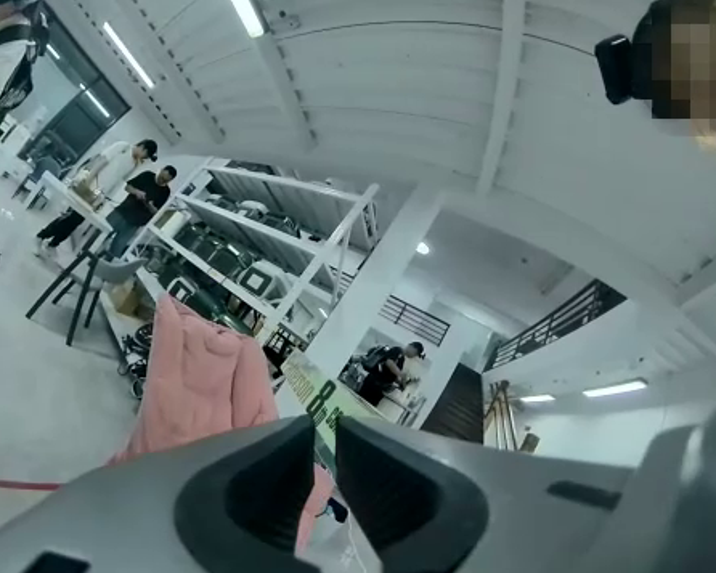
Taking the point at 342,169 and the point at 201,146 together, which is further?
the point at 201,146

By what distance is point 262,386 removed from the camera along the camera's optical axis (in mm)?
933

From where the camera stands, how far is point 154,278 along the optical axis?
1773 millimetres

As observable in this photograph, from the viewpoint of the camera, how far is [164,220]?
1.886 meters

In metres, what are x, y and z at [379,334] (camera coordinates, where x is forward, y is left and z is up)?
(7.108, -0.656, -1.421)

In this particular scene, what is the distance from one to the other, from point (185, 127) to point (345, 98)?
390.4 centimetres

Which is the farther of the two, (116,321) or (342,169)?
(342,169)

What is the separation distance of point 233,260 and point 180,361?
1178 mm

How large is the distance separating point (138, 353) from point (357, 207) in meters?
1.848

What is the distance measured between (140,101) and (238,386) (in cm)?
609.0

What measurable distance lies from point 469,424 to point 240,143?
6.471 meters

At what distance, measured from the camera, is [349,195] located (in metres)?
1.503

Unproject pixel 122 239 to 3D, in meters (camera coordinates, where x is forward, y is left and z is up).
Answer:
(2.212, 2.943, 0.646)

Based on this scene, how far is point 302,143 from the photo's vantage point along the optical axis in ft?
8.358

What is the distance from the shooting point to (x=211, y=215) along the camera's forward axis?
189.2cm

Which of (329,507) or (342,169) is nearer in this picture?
(329,507)

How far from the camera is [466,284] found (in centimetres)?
722.1

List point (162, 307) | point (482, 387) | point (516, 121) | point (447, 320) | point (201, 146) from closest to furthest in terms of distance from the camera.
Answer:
point (162, 307), point (516, 121), point (201, 146), point (482, 387), point (447, 320)

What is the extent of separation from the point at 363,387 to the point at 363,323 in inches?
77.02

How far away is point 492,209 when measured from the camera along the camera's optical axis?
1.926 meters

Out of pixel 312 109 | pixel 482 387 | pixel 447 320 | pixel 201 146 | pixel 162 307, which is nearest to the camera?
pixel 162 307

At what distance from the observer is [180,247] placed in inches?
62.99

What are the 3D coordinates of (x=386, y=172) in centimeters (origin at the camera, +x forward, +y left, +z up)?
(227.9, -29.2, 111.3)
